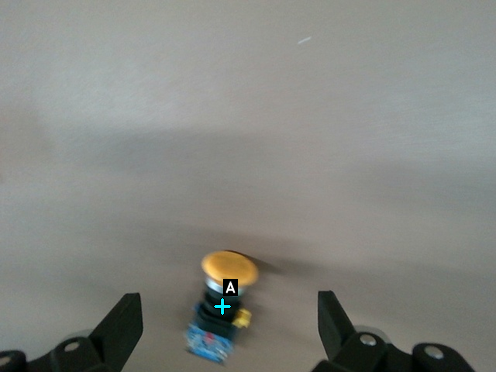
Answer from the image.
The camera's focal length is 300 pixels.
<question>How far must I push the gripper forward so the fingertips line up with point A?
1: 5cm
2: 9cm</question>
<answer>1</answer>
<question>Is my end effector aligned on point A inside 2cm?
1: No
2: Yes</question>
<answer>1</answer>
